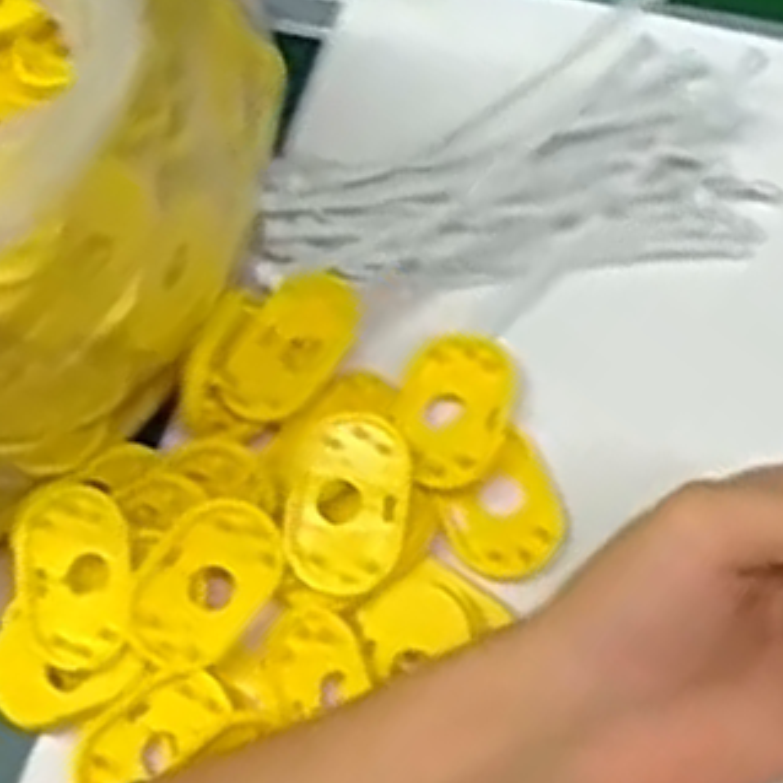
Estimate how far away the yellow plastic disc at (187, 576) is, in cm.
50.6
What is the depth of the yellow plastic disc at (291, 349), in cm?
54.4
